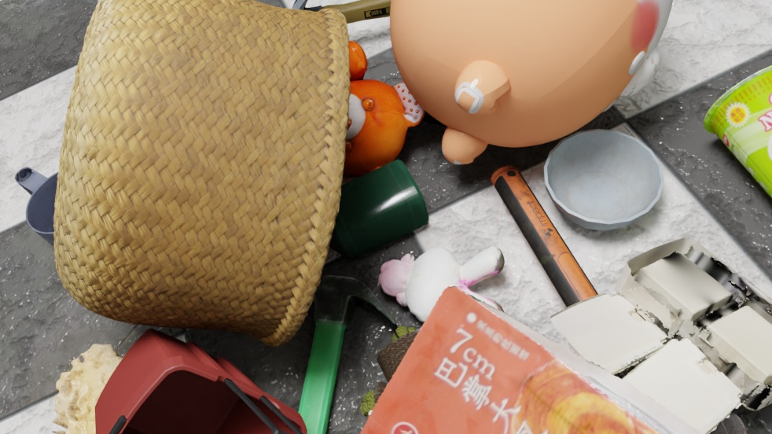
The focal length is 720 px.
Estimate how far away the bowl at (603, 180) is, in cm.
68.3
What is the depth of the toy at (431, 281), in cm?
67.2
